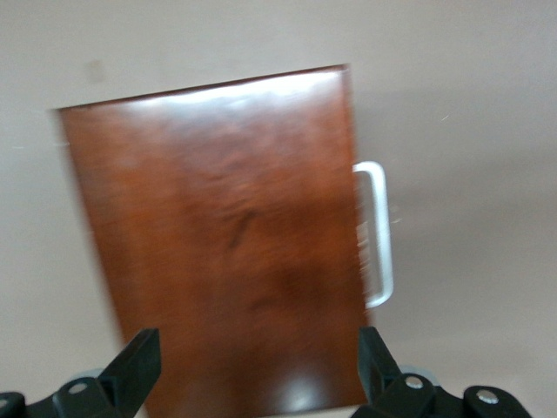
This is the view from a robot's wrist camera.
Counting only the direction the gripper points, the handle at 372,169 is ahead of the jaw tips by 34.9 cm.
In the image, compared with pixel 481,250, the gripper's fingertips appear lower.
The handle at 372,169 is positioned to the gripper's right.
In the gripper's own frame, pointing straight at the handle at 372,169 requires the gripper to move up.
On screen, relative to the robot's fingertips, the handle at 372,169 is higher.
